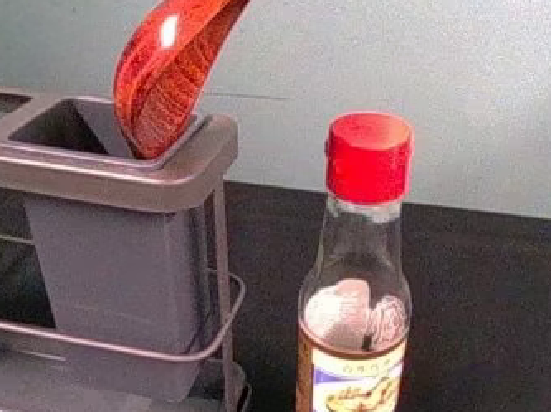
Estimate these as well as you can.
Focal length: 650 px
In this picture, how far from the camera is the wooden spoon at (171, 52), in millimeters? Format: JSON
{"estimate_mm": 171}
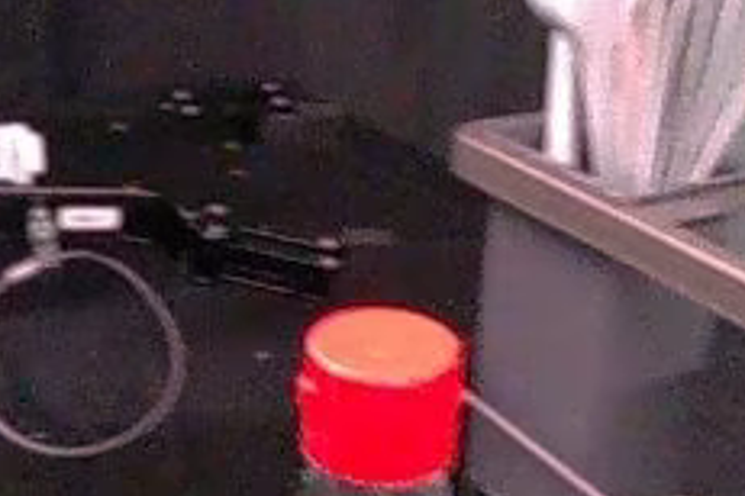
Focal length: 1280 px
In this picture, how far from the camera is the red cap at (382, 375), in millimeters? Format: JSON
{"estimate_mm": 225}
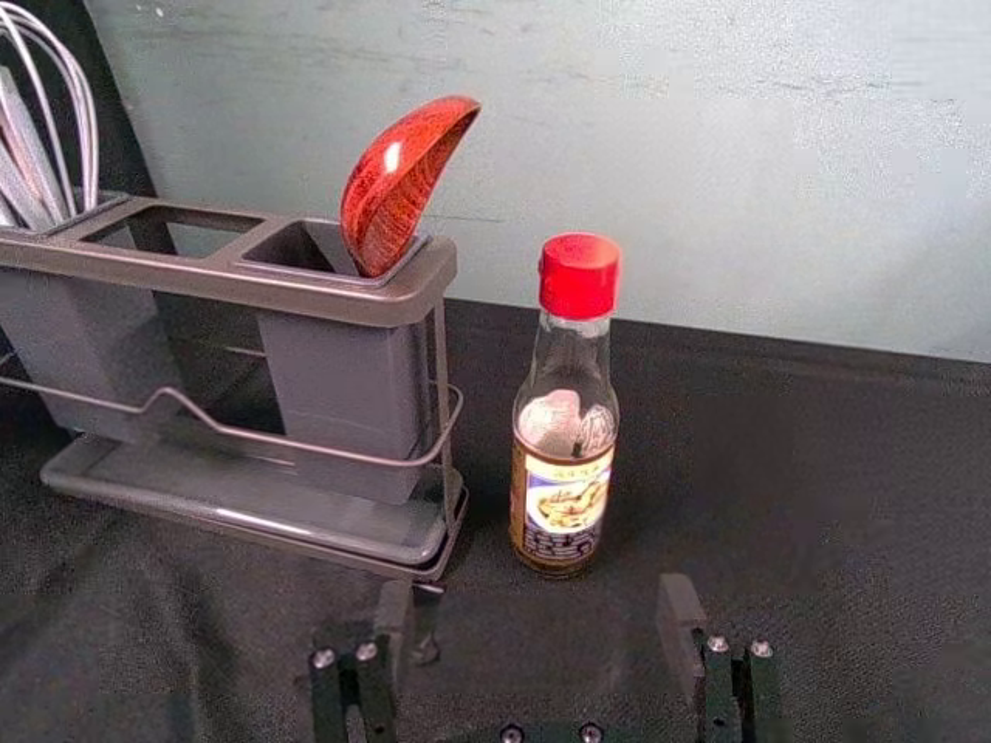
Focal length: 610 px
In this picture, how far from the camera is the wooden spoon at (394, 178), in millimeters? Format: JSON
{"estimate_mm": 171}
